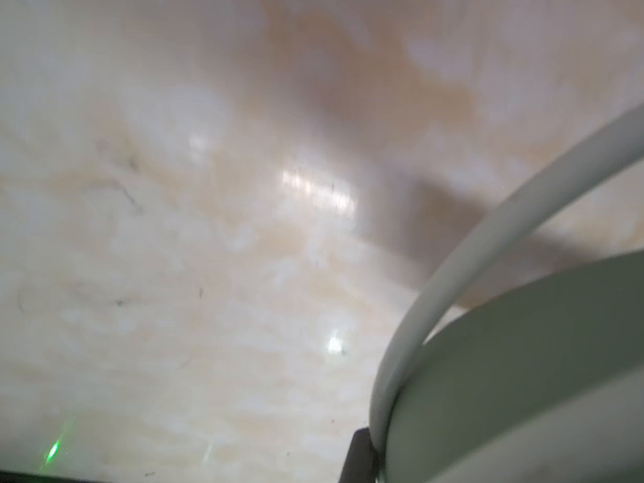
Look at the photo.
pixel (x=51, y=275)–pixel (x=115, y=368) distance (inches): 2.1
depth of pixel (x=51, y=275) (inches): 5.5
estimated depth of pixel (x=115, y=368) (inches): 6.8
distance from pixel (x=461, y=50) to pixel (x=18, y=90) (inches): 4.3
pixel (x=461, y=50) camera range (inches): 3.2
